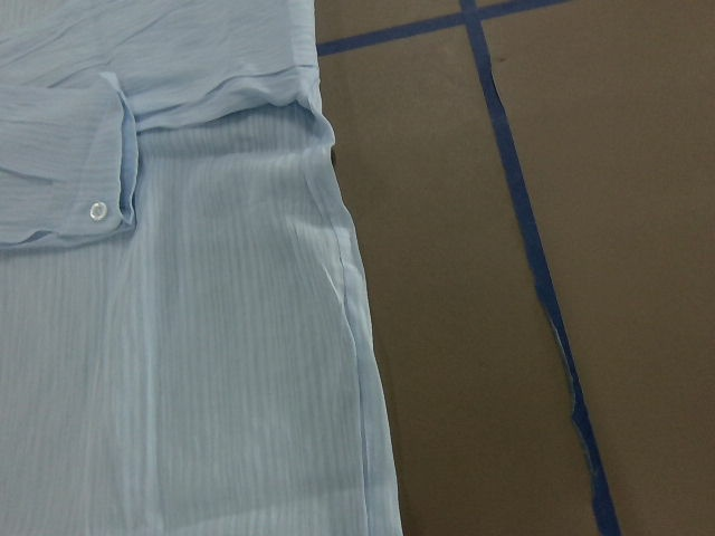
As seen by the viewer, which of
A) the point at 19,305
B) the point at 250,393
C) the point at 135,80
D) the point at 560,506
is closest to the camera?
the point at 560,506

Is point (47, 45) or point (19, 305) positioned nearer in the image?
point (19, 305)

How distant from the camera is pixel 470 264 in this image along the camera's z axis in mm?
291

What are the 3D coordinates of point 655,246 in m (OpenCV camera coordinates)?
(0.161, -0.011, 0.281)

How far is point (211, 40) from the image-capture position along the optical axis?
13.97 inches

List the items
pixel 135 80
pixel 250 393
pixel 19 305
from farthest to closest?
pixel 135 80, pixel 19 305, pixel 250 393

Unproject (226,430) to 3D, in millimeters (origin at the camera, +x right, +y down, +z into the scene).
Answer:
(-72, 90, 282)

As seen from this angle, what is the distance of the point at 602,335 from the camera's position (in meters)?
0.272

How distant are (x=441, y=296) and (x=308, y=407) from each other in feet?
0.311

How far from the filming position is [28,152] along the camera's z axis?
1.132 feet

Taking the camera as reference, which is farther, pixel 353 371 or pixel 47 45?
pixel 47 45

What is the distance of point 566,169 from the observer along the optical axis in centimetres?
29.9

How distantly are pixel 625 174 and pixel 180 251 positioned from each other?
0.264m

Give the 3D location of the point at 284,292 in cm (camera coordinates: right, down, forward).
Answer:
(-4.3, 1.5, 29.9)

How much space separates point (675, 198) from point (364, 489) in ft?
0.759

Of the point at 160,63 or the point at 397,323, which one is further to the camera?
the point at 160,63

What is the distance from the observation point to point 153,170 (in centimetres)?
33.0

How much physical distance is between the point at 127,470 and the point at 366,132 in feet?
0.782

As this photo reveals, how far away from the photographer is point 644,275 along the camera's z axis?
278mm

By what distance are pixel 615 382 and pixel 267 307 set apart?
190mm

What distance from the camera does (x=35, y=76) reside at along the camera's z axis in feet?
1.203

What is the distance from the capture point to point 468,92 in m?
0.321

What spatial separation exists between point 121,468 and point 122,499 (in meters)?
0.016
